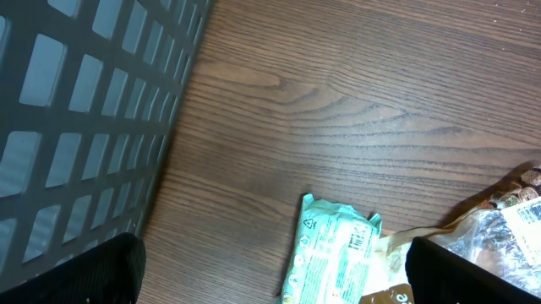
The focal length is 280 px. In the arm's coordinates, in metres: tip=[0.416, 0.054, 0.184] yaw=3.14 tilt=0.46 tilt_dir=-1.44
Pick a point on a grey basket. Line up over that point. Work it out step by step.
Grey basket: pixel (98, 55)
Going straight down, the gripper lands at: (282, 185)
Gap right in the image ≈ -0.084 m
Gap up in the image ≈ 0.080 m
Image right, in the arm's axes = (cos(yaw), sin(yaw)) = (cos(3.14), sin(3.14)) = (-1.000, 0.002)
Image up, in the arm's axes = (-sin(yaw), cos(yaw)) = (-0.002, -1.000)
Move = gap right × image right + gap up × image up = -0.084 × (-1.000, 0.002) + 0.080 × (-0.002, -1.000) = (0.084, -0.080) m
New position = tip + move = (0.416, 0.054) + (0.084, -0.080) = (0.500, -0.026) m
Length of the move = √(0.084² + (-0.080)²) = 0.116 m
Lined up before the move (within 0.02 m)? 0.116 ≥ 0.02, so no
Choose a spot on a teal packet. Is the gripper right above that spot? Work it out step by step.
Teal packet: pixel (336, 236)
Going straight down, the gripper lands at: (282, 185)
Gap right in the image ≈ 0.053 m
Gap up in the image ≈ -0.044 m
Image right, in the arm's axes = (cos(yaw), sin(yaw)) = (cos(3.14), sin(3.14)) = (-1.000, 0.002)
Image up, in the arm's axes = (-sin(yaw), cos(yaw)) = (-0.002, -1.000)
Move = gap right × image right + gap up × image up = 0.053 × (-1.000, 0.002) + (-0.044) × (-0.002, -1.000) = (-0.053, 0.044) m
New position = tip + move = (0.416, 0.054) + (-0.053, 0.044) = (0.363, 0.098) m
Length of the move = √((-0.053)² + 0.044²) = 0.069 m
Lined up (within 0.02 m)? 0.069 ≥ 0.02, so no
